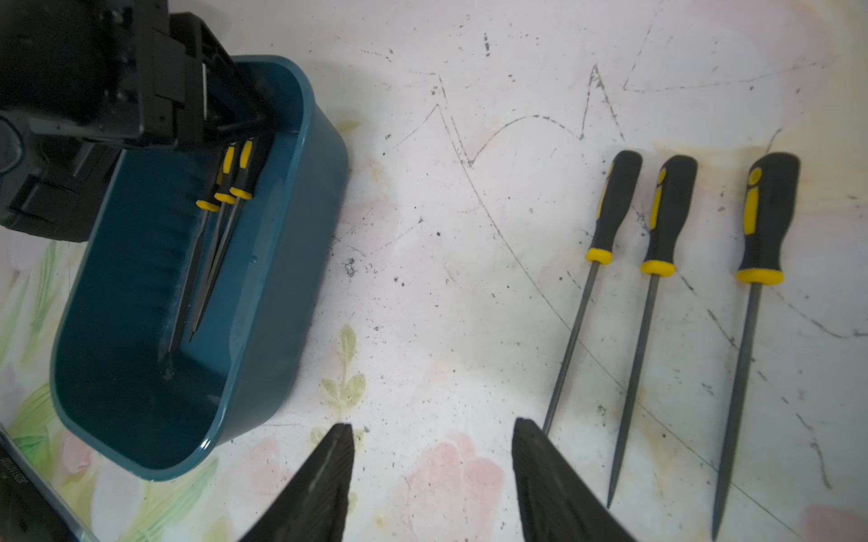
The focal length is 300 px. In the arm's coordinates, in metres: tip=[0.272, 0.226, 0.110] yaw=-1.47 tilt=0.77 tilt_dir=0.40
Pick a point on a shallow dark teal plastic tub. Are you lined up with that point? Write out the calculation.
Shallow dark teal plastic tub: pixel (152, 407)
Going straight down, the gripper lands at: (474, 397)
Offset right in the picture ~ -0.228 m
Offset up in the picture ~ -0.013 m
Picture right, in the arm's axes = (cos(yaw), sin(yaw)) = (cos(-1.47), sin(-1.47)) = (0.101, -0.995)
Picture up, in the arm's axes = (-sin(yaw), cos(yaw)) = (0.995, 0.101)
Move = offset right * picture right + offset up * picture up = -0.228 * (0.101, -0.995) + (-0.013) * (0.995, 0.101) = (-0.036, 0.226) m
Target = tip + move = (0.272, 0.226) + (-0.036, 0.226) = (0.236, 0.452) m
Length of the move = sqrt((-0.036)**2 + 0.226**2) = 0.229 m
Lined up (within 0.02 m)? 0.229 >= 0.02, so no
